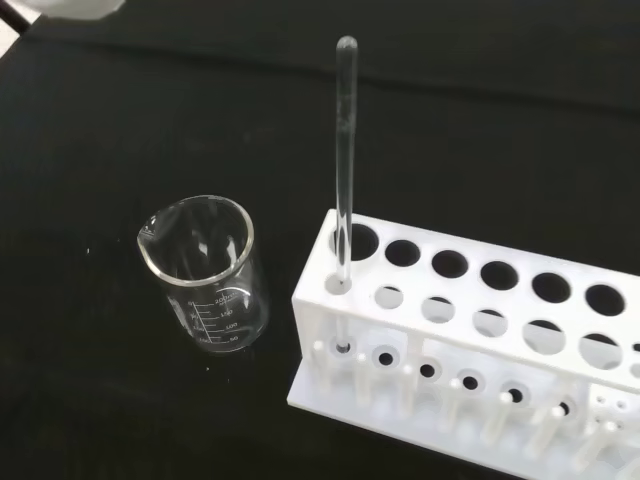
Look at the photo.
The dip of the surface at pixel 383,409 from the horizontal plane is 2 degrees.
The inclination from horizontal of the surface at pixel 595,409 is 28 degrees.
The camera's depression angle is 53 degrees.
